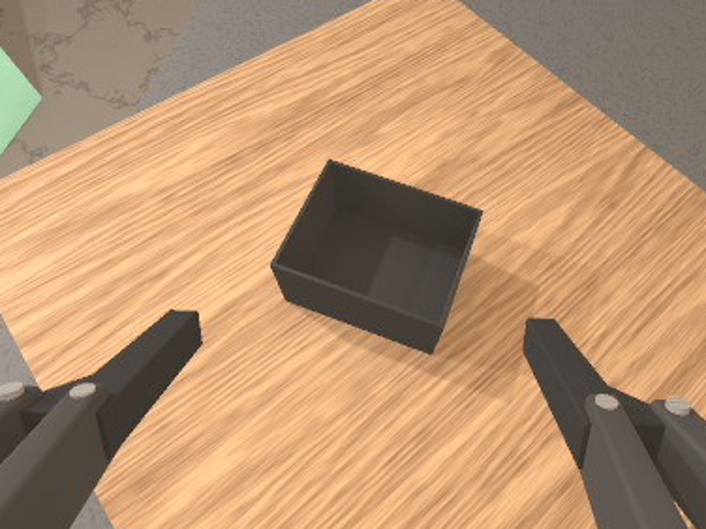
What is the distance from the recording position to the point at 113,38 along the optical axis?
1689 millimetres

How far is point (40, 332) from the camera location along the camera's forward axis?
28.5cm

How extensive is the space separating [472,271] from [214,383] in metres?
0.166

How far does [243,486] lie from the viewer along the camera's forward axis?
0.244m

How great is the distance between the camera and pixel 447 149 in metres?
0.336

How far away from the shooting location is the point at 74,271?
302mm

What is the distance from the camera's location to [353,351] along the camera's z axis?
0.272 metres

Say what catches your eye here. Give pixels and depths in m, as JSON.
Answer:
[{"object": "tray", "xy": [376, 256], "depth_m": 0.296}]

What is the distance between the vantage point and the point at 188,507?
24.2 centimetres

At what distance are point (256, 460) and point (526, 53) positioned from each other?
365 millimetres

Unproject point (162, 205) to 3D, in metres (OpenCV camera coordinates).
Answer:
(-0.123, -0.039, 0.321)

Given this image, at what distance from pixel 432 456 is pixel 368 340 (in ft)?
0.238

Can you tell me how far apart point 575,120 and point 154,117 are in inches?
12.38

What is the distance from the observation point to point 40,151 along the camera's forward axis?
4.851 feet

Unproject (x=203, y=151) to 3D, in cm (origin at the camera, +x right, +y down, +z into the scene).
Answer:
(-10.3, -8.0, 34.0)
